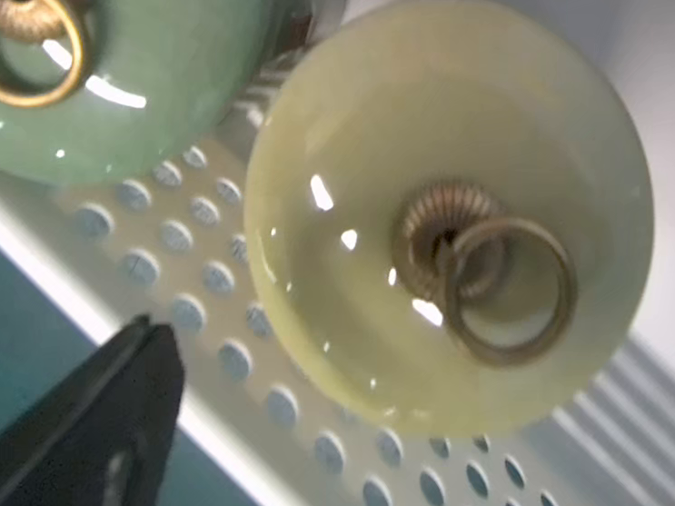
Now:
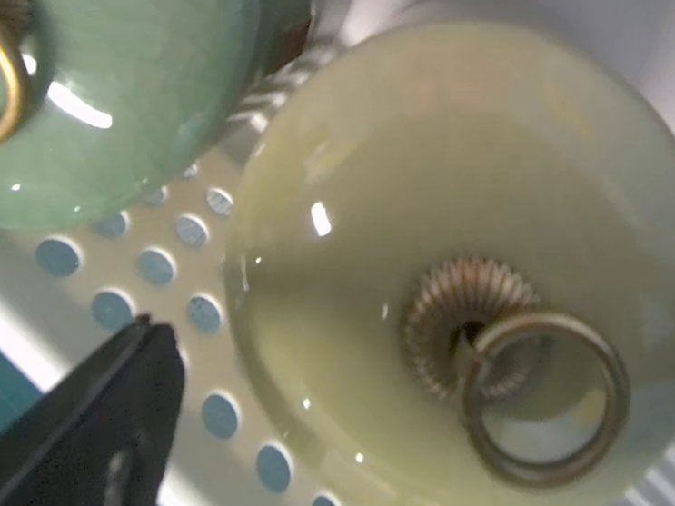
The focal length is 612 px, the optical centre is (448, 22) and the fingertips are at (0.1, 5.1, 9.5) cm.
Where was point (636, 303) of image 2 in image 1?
[583, 218]
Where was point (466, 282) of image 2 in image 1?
[445, 202]
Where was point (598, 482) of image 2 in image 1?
[553, 365]
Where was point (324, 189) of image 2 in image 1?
[322, 156]
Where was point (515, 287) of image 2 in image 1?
[484, 202]
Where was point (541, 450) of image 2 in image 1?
[510, 337]
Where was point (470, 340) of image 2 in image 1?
[448, 242]
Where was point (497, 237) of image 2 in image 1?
[469, 168]
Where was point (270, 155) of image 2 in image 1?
[277, 127]
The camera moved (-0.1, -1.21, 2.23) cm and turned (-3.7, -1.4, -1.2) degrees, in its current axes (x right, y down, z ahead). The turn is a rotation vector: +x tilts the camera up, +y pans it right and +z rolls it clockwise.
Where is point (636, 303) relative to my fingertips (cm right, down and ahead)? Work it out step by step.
Match in image 1: (583, 218)
Lens distortion: small
Without the rotation = (583, 218) rotated by (3.7, 1.4, 1.2) degrees = (592, 179)
Shift in y = 179 − 303 = -124 px
Pixels from centre = 179 − 22 = 157 px
Depth = (focal length × move down − pixels from centre × move ahead) ÷ shift = (612 × (-1.21) − 157 × 2.23) ÷ (-124) = (-740.52 − 350.11) ÷ (-124) = -1090.63 ÷ (-124) = 8.8 cm
Right of the camera ≈ 2.7 cm
Down from the camera ≈ 3.8 cm
From the fingertips = (right, down, depth) − fingertips = (2.7, 3.8, 8.8) − (0.1, 5.1, 9.5) = (2.6, -1.3, -0.7) cm
Between the fingers? maybe
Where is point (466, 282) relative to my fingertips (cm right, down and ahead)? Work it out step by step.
Match in image 1: (445, 202)
Lens distortion: small
Without the rotation = (445, 202) rotated by (3.7, 1.4, 1.2) degrees = (457, 160)
Shift in y = 160 − 282 = -122 px
Pixels from centre = 160 − 22 = 138 px
Depth = (focal length × move down − pixels from centre × move ahead) ÷ shift = (612 × (-1.21) − 138 × 2.23) ÷ (-122) = (-740.52 − 307.74) ÷ (-122) = -1048.26 ÷ (-122) = 8.6 cm
Right of the camera ≈ 0.3 cm
Down from the camera ≈ 3.4 cm
From the fingertips = (right, down, depth) − fingertips = (0.3, 3.4, 8.6) − (0.1, 5.1, 9.5) = (0.2, -1.7, -0.9) cm
Between the fingers? no
